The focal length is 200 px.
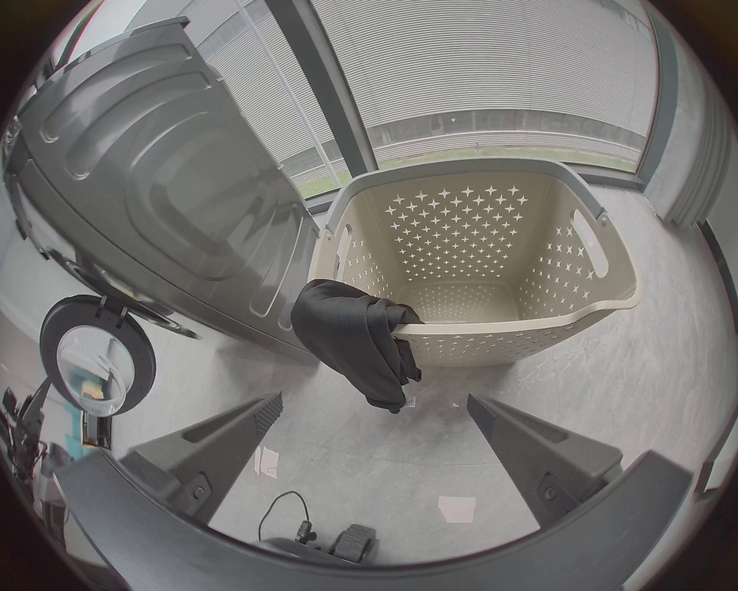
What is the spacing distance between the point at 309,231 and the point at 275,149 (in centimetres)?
54.7

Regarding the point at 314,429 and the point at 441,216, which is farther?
the point at 314,429

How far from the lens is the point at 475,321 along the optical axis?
47.0 centimetres

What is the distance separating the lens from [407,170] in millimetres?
282

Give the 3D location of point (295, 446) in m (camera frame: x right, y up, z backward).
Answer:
(-0.208, -0.423, -0.451)

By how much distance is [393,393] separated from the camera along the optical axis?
0.259 meters

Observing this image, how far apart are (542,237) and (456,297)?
0.869 ft

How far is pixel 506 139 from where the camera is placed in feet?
1.857

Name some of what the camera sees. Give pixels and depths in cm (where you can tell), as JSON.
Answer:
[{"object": "garment", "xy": [354, 339], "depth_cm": 18.3}, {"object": "cable", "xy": [305, 506]}]

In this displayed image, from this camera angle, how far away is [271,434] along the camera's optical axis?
1.587ft

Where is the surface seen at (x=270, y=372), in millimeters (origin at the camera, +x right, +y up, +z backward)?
(-326, -256, -587)

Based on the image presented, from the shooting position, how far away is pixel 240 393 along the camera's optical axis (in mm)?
584

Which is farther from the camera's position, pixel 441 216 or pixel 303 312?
pixel 441 216

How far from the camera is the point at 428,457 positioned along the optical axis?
357 mm

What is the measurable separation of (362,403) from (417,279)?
1.186ft

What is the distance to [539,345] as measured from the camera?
0.229 metres

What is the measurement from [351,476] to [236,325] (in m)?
0.439

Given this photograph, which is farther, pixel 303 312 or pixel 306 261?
pixel 306 261
